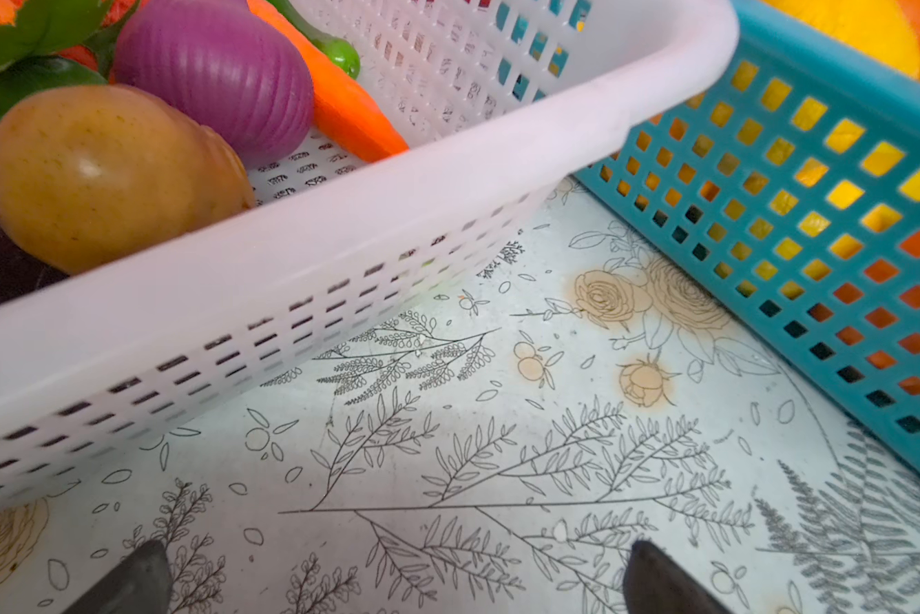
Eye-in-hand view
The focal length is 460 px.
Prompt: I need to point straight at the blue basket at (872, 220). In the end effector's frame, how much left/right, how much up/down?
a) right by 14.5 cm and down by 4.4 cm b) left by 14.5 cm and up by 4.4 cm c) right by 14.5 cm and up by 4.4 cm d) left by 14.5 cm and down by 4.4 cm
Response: c)

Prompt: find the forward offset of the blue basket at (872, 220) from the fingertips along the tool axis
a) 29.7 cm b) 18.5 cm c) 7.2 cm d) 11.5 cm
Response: c)

